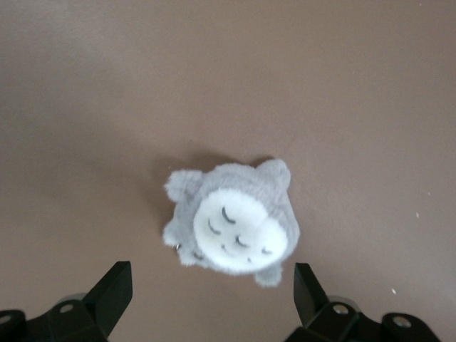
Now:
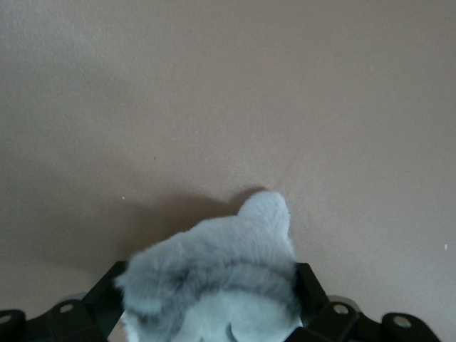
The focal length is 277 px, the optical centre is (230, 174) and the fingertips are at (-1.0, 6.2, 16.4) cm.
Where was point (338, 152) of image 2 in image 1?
[326, 138]
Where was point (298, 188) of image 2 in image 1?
[295, 162]
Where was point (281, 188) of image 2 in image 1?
[283, 159]
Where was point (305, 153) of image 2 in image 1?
[300, 138]
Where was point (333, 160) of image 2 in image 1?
[322, 144]
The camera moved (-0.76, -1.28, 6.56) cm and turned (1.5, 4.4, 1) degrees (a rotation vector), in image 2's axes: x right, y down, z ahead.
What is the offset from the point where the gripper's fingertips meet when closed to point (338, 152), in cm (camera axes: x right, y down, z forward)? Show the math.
Match in image 1: (326, 138)
Lens distortion: small
Without the rotation = (326, 138) rotated by (-1.5, -4.4, -1) degrees = (302, 145)
Parallax in x = 302 - 338 = -36 px
Pixels from centre = 302 - 230 = 72 px
Depth = (focal length · move right - pixels from centre · move ahead) / parallax = (277 · (-0.76) - 72 · 6.56) / (-36) = (-210.52 - 472.32) / (-36) = -682.84 / (-36) = 19.0 cm
Right of the camera = (x - centre x) · depth / focal length = (338 - 230) · 19.0 / 277 = 7.4 cm
Down from the camera = (y - centre y) · depth / focal length = (152 - 174) · 19.0 / 277 = -1.5 cm
Offset = (right, down, depth) - fingertips = (7.4, -1.5, 19.0) - (-1.0, 6.2, 16.4) = (8.4, -7.7, 2.6) cm
Would closing now pinch that exact spot? no
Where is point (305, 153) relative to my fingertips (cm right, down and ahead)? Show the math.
Match in image 1: (300, 138)
Lens distortion: small
Without the rotation = (300, 138) rotated by (-1.5, -4.4, -1) degrees = (277, 145)
Parallax in x = 277 - 305 = -28 px
Pixels from centre = 277 - 230 = 47 px
Depth = (focal length · move right - pixels from centre · move ahead) / parallax = (277 · (-0.76) - 47 · 6.56) / (-28) = (-210.52 - 308.32) / (-28) = -518.84 / (-28) = 18.5 cm
Right of the camera = (x - centre x) · depth / focal length = (305 - 230) · 18.5 / 277 = 5.0 cm
Down from the camera = (y - centre y) · depth / focal length = (153 - 174) · 18.5 / 277 = -1.4 cm
Offset = (right, down, depth) - fingertips = (5.0, -1.4, 18.5) - (-1.0, 6.2, 16.4) = (6.0, -7.6, 2.1) cm
Would closing now pinch that exact spot? no
